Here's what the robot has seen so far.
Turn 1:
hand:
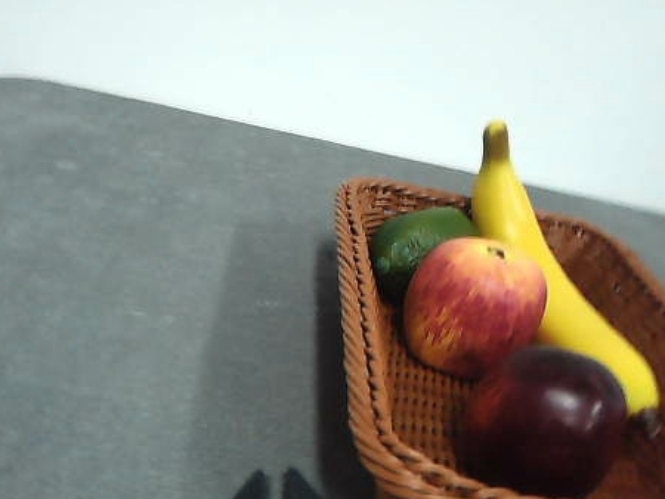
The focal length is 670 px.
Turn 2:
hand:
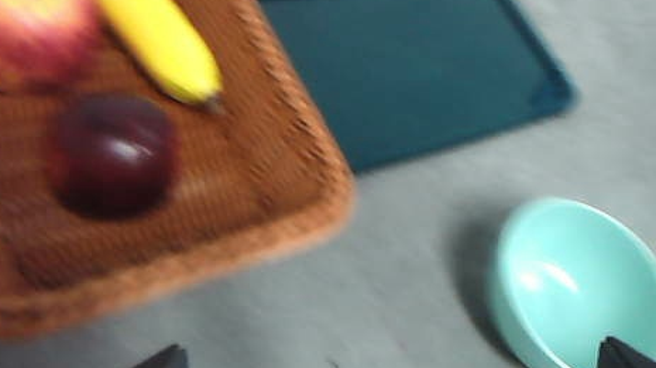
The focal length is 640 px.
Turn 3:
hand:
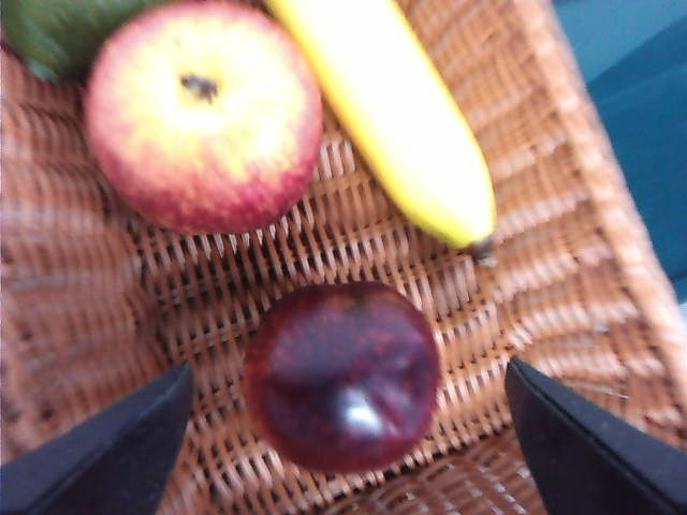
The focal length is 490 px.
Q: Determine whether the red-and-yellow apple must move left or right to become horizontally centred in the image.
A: right
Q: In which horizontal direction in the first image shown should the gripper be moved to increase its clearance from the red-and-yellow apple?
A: left
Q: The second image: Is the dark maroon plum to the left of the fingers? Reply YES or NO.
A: YES
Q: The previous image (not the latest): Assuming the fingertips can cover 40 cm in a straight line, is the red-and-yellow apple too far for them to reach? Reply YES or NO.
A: NO
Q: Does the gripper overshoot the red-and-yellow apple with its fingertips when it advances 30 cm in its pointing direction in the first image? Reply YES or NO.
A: YES
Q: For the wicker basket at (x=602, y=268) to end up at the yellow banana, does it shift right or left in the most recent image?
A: left
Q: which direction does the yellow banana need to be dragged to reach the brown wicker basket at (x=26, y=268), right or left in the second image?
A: left
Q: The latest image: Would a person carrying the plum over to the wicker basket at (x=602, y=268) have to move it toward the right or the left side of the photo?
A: right
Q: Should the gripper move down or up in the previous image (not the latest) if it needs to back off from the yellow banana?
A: down
